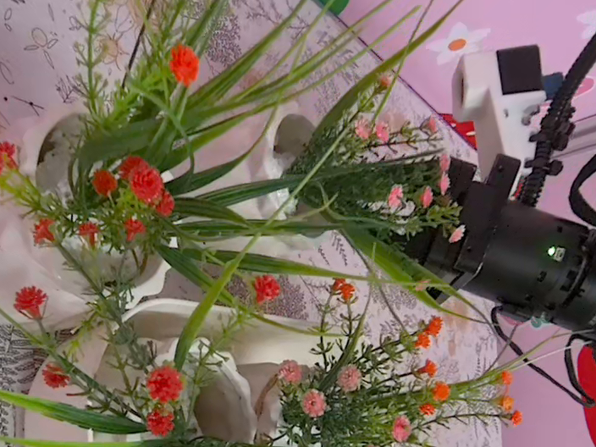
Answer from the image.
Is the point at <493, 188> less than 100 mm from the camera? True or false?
False

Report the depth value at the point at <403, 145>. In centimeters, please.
35 cm

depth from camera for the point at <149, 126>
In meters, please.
0.18 m

